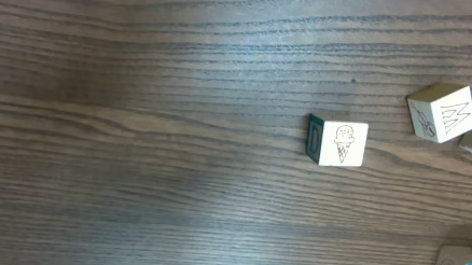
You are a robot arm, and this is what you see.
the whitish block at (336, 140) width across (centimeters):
3.8
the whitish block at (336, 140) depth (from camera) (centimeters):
22.4
